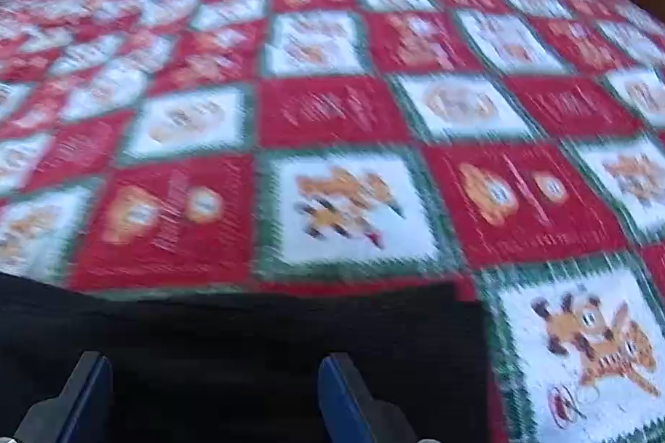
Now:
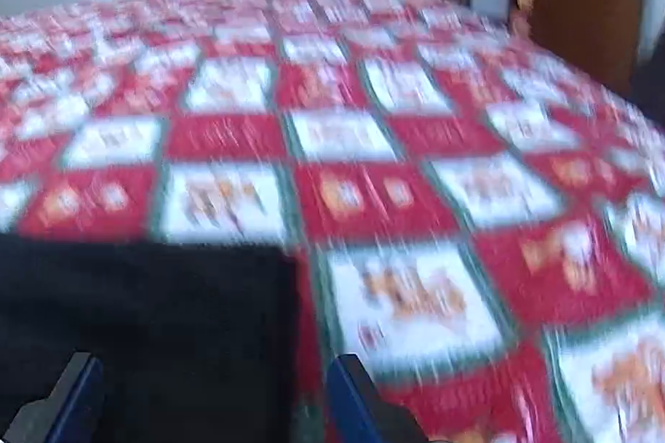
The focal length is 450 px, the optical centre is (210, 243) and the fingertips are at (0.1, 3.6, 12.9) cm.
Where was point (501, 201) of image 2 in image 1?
[657, 199]
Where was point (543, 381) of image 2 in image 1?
out of view
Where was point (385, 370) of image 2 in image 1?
out of view
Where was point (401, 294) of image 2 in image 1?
[587, 341]
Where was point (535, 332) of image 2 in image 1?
out of view
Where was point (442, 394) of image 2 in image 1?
out of view
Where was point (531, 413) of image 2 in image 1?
out of view
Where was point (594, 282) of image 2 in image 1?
out of view
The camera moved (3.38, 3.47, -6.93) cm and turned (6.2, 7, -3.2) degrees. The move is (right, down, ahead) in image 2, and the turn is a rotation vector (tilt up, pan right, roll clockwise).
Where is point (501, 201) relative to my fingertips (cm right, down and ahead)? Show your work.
In image 1: (657, 199)
Lens distortion: noticeable, but triangulation still works here
With the camera's turn undone = (657, 199) rotated by (-6.2, -7, 3.2) degrees = (559, 271)
Shift in y = 271 - 201 = 70 px
Pixels from centre = 271 - 243 = 28 px
Depth = (focal length · move down - pixels from centre · move ahead) / shift = (450 · 3.47 - 28 · (-6.93)) / 70 = (1561.5 - (-194.04)) / 70 = 1755.54 / 70 = 25.1 cm
Right of the camera ≈ 19.3 cm
Down from the camera ≈ -2.8 cm
From the fingertips = (right, down, depth) - fingertips = (19.3, -2.8, 25.1) - (0.1, 3.6, 12.9) = (19.2, -6.4, 12.2) cm
Would the fingertips close on that exact spot? no
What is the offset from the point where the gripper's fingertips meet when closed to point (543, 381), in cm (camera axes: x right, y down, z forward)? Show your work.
In image 1: out of view, so can't triangulate
Estimated depth ≈ 13.5 cm
Right of the camera ≈ 13.2 cm
Down from the camera ≈ 5.4 cm
From the fingertips = (right, down, depth) - fingertips = (13.2, 5.4, 13.5) - (0.1, 3.6, 12.9) = (13.1, 1.8, 0.6) cm
Would the fingertips close on that exact spot? no
